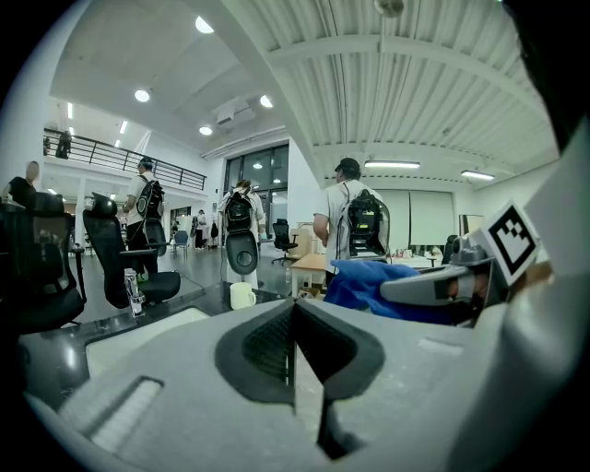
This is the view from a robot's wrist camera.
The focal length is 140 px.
mug pixel ... (242, 296)
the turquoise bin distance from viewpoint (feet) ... Not in the image.
pixel (227, 180) / pixel (184, 305) distance (feet) ... 23.4
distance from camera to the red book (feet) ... Can't see any red book.
pixel (278, 238) camera depth (feet) ... 12.6
